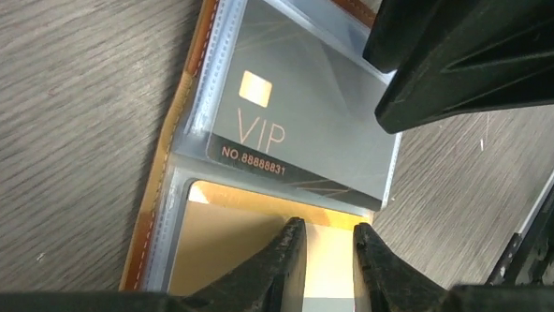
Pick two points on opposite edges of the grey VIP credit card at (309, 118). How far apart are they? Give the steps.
True size ≈ 5.2 cm
Opposite edges: (289, 184), (332, 47)
Size in the image = √((332 − 289)² + (184 − 47)²) = 144 px
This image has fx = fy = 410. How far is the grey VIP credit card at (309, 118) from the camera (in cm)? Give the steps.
Distance from the camera = focal length × true size ÷ size in the image = 410 × 5.2 ÷ 144 = 14.8 cm
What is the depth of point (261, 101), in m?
0.130
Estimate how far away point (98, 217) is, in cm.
11.3
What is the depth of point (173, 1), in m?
0.121
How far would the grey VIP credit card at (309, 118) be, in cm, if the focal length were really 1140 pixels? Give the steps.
Distance from the camera = focal length × true size ÷ size in the image = 1140 × 5.2 ÷ 144 = 41.2 cm
